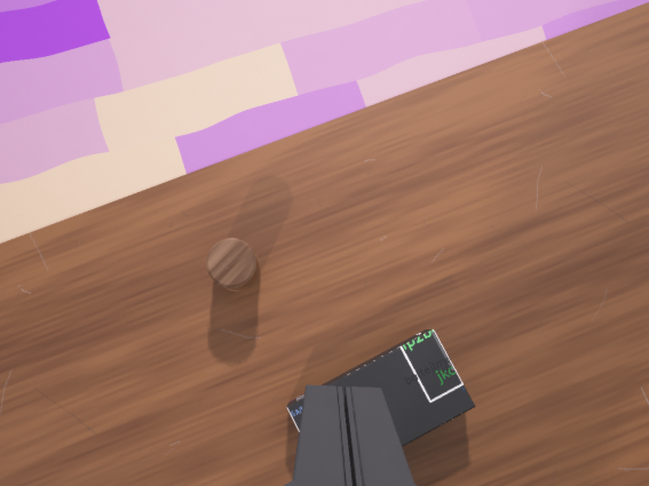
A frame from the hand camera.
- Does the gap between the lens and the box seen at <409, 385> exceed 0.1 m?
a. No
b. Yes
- b.
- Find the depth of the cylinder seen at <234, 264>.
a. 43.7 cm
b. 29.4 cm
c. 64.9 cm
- b.
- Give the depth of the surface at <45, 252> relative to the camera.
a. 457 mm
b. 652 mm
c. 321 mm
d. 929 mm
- c.
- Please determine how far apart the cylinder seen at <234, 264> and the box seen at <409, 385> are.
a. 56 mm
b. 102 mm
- b.
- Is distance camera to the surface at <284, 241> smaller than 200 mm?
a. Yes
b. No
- b.
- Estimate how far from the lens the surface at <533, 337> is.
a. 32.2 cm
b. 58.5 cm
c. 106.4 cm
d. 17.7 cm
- a.
